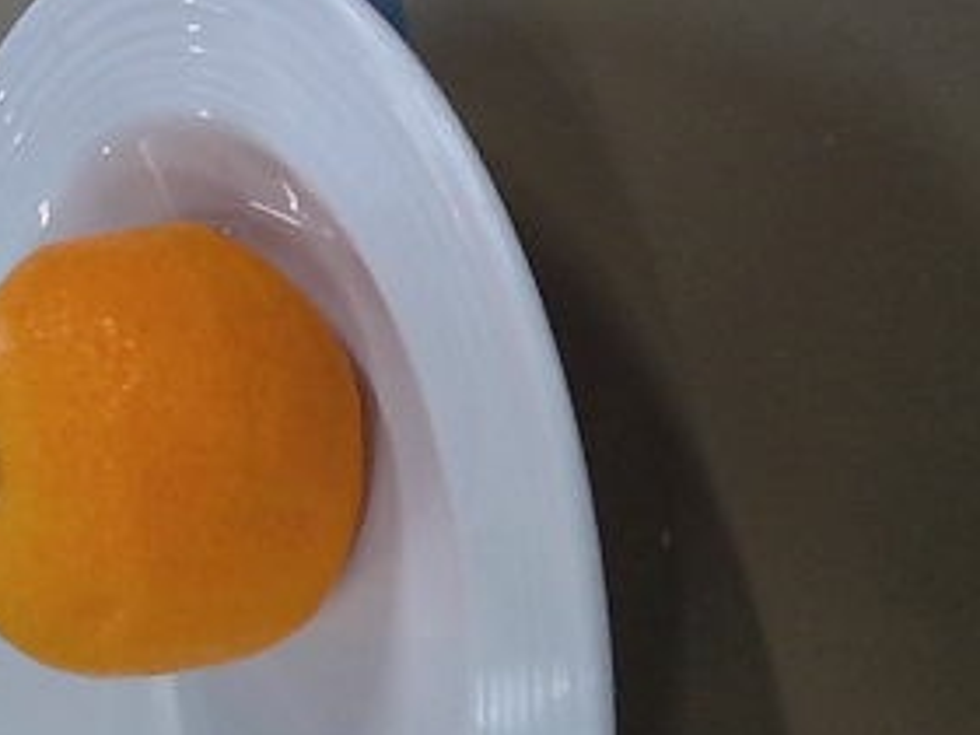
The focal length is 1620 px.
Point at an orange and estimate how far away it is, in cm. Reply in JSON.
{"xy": [152, 407], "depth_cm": 23.3}
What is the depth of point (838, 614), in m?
0.193
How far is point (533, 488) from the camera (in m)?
0.182
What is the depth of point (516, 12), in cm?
24.1
